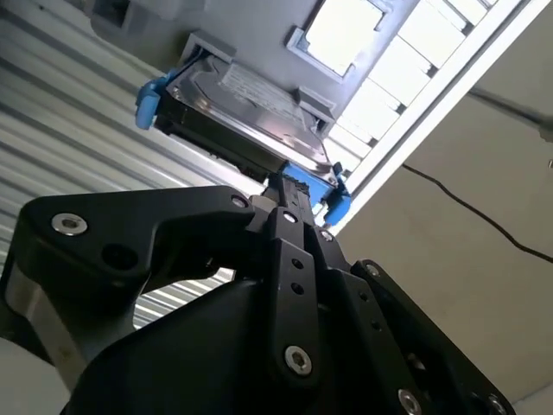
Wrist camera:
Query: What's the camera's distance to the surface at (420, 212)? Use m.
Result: Around 1.248 m
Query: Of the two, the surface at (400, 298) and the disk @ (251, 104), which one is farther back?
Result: The disk @ (251, 104)
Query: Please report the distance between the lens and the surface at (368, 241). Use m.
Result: Around 1.338 m
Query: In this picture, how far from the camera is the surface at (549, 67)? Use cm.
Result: Around 100.3 cm
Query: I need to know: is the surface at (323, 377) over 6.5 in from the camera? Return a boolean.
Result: False
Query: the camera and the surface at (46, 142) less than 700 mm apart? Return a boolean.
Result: True
